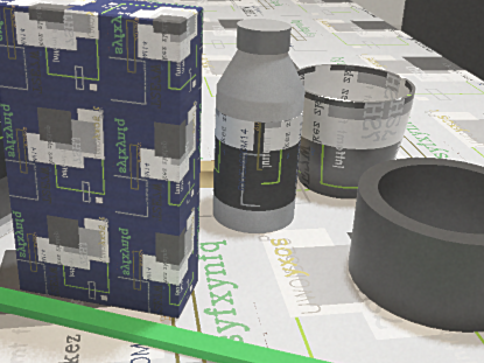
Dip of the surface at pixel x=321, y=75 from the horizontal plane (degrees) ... 87
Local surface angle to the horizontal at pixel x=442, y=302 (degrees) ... 90
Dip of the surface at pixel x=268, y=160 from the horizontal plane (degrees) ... 90
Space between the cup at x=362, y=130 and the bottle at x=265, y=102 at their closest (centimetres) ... 1.5
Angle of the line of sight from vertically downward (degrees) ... 64
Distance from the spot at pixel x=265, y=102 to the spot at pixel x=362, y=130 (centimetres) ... 7.8
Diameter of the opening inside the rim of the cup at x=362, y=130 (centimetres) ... 7.8
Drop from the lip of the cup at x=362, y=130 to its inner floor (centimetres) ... 6.8
